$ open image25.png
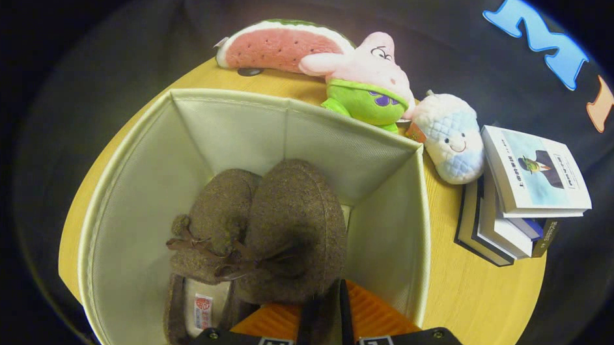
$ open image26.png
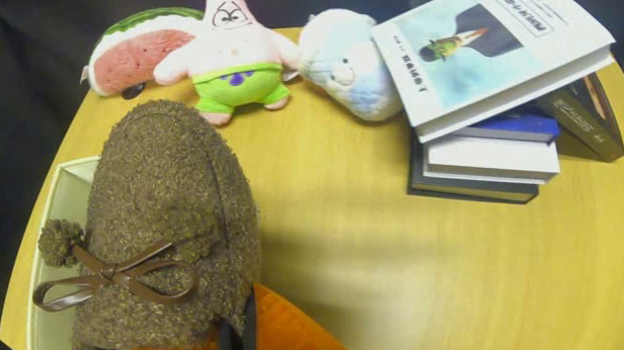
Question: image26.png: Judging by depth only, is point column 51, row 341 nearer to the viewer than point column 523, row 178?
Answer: yes

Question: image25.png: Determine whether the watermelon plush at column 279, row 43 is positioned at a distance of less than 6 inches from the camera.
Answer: no

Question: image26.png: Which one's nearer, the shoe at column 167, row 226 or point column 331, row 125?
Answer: the shoe at column 167, row 226

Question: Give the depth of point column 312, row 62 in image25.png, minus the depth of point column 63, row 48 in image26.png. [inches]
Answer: -14.5 inches

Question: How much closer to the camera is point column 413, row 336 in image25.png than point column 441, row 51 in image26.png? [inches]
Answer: 10.0 inches

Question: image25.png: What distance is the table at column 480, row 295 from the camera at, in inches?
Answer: 8.7 inches

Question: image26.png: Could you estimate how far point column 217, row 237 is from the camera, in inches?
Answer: 4.7 inches

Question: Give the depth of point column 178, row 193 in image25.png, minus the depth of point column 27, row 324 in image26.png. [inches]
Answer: -1.7 inches

